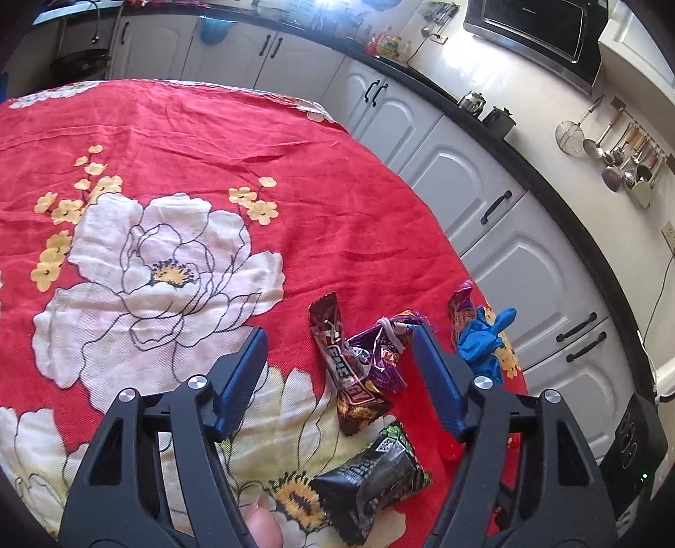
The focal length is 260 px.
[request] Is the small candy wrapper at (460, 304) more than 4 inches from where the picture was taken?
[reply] Yes.
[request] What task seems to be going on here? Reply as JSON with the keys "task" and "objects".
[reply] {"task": "picking up or sorting small items on a table", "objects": ["wrappers", "blue crumpled item"]}
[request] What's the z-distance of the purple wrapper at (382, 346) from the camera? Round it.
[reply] 6 inches or so.
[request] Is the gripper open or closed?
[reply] It is open
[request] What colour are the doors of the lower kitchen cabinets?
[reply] The lower cabinet doors are white.
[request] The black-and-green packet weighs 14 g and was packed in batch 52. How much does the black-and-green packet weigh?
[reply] The black-and-green packet weighs 14 g.
